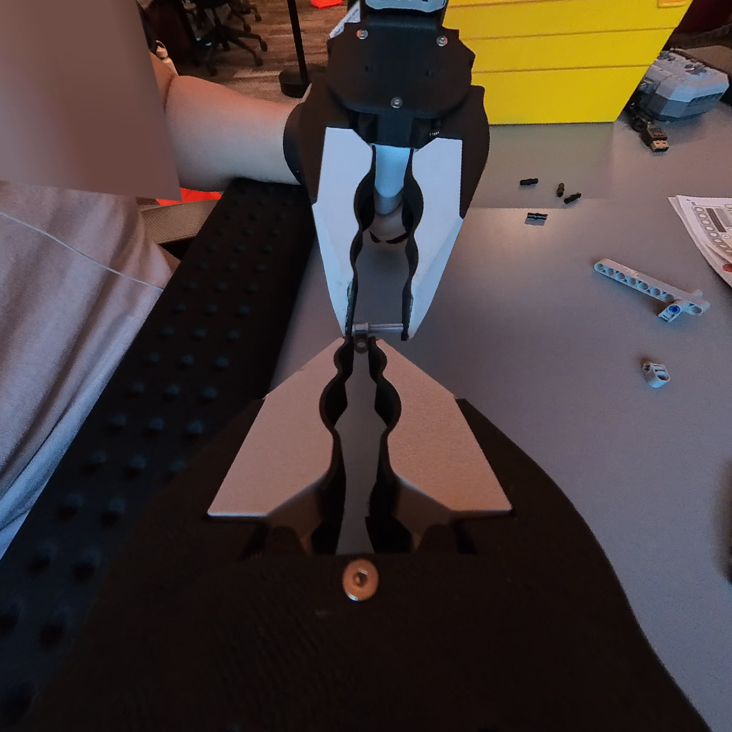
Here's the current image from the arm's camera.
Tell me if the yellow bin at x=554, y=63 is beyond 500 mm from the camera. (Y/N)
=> N
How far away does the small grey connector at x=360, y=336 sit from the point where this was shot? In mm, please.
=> Approximately 149 mm.
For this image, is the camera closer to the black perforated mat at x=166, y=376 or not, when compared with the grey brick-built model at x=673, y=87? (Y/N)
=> Y
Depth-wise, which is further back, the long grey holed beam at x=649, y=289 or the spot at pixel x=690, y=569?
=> I think the long grey holed beam at x=649, y=289.
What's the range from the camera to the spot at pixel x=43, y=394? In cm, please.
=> Maybe 17.0 cm.
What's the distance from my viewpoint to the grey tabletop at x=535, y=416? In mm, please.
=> About 183 mm.
